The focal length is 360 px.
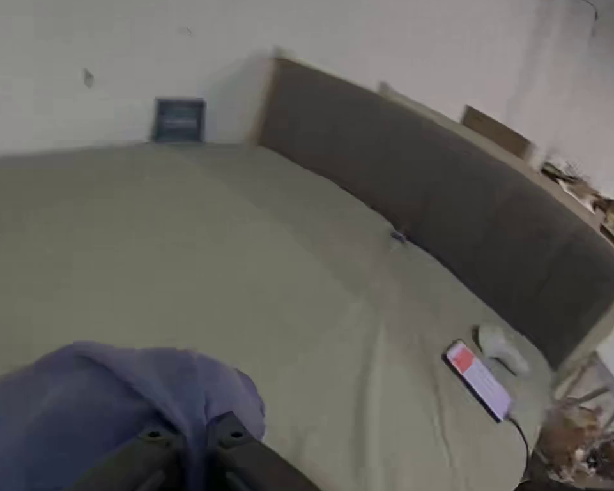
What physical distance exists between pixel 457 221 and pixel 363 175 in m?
0.268

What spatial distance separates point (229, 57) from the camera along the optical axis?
3.396 ft

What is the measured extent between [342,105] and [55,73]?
749 millimetres

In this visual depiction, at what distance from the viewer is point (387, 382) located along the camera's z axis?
500mm

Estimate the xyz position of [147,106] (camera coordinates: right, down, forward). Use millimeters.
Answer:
(-436, -412, 922)

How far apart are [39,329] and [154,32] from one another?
84.1cm

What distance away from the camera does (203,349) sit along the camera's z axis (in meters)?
0.421

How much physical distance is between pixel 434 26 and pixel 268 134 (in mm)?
1390

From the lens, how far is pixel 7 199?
19.76 inches

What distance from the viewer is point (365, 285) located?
66.7 cm

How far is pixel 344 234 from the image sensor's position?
31.02 inches

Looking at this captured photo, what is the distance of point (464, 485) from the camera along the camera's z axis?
1.327 feet

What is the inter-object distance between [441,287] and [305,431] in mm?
483

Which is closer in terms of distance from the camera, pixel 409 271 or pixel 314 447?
pixel 314 447

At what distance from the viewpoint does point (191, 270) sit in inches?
20.99

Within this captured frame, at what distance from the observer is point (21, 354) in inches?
11.64

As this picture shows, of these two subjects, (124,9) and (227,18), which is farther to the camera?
(227,18)

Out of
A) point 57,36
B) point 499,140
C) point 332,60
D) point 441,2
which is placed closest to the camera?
point 57,36

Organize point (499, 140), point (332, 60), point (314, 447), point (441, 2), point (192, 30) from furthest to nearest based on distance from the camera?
1. point (499, 140)
2. point (441, 2)
3. point (332, 60)
4. point (192, 30)
5. point (314, 447)

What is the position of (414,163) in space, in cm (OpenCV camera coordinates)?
(26.4, -19.4, 85.3)

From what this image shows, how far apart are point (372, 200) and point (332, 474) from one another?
69.2 cm

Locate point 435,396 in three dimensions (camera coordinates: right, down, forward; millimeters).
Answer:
(209, 223, 516)

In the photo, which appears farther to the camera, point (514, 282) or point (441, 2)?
point (441, 2)
